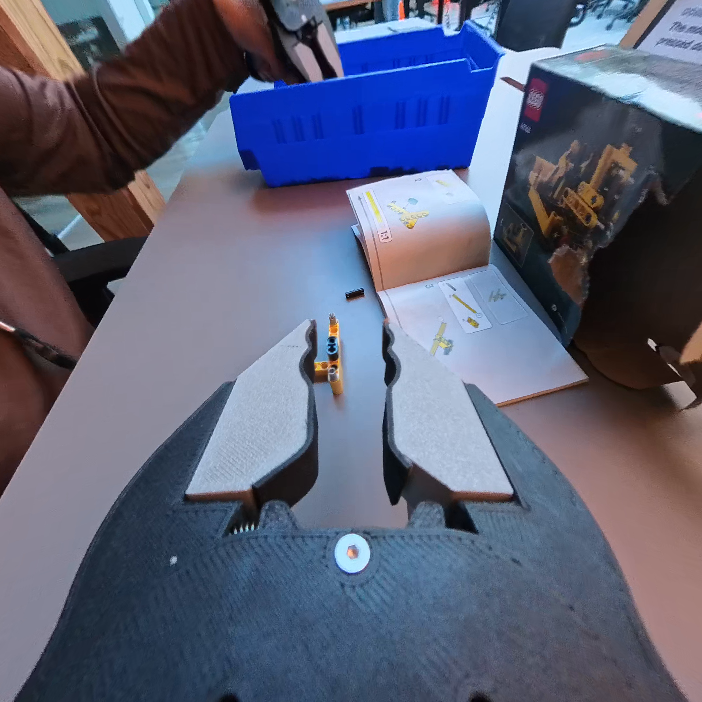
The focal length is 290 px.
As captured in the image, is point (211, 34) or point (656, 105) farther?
point (211, 34)

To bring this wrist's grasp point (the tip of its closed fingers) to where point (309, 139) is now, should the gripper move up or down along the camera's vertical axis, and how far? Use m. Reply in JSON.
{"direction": "up", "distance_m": 0.234}

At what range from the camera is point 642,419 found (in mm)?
164

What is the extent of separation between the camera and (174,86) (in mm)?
382

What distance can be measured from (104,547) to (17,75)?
0.55m

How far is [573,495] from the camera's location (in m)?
0.06

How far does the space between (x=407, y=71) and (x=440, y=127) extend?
0.06 metres

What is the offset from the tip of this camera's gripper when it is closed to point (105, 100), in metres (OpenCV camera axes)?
(-0.307, -0.299, 0.216)

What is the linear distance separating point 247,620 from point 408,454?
0.04m

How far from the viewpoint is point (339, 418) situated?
0.616ft

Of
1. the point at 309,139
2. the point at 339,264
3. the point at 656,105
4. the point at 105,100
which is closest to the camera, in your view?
the point at 656,105

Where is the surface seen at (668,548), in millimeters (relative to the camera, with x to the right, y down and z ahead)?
(141, 88, 130)

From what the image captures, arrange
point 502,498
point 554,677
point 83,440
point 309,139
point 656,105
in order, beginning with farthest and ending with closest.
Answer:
point 309,139, point 83,440, point 656,105, point 502,498, point 554,677

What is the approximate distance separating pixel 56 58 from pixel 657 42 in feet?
3.67

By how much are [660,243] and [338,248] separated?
0.23m

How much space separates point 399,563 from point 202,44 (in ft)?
1.83

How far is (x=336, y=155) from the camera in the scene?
0.36 metres

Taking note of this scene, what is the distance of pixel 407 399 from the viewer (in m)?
0.09

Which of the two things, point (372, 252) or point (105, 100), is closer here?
point (372, 252)

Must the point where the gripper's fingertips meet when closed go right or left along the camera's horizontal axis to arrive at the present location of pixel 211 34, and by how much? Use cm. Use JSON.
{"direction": "left", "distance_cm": 17.2}

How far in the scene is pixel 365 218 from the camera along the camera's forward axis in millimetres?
251

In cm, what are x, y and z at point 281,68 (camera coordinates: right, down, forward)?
(-9.1, -36.7, 38.3)

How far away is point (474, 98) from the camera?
303 millimetres

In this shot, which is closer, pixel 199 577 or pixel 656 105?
pixel 199 577

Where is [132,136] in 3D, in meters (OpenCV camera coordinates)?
(-0.296, -0.291, 0.398)

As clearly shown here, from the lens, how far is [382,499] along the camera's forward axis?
0.514ft

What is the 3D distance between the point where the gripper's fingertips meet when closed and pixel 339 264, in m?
0.15
